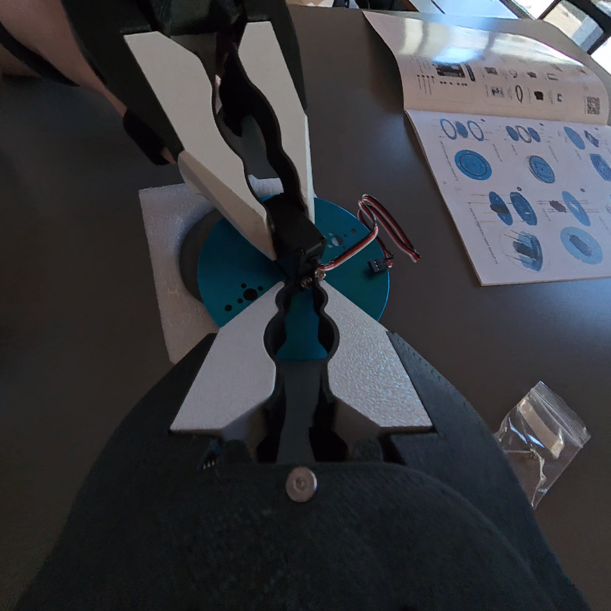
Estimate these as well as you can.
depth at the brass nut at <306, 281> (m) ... 0.149
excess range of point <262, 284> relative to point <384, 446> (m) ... 0.091
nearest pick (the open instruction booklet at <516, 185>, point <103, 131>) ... point <103, 131>
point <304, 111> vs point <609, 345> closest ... point <304, 111>
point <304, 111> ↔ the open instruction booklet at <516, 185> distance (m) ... 0.240
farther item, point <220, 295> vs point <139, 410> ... point <220, 295>
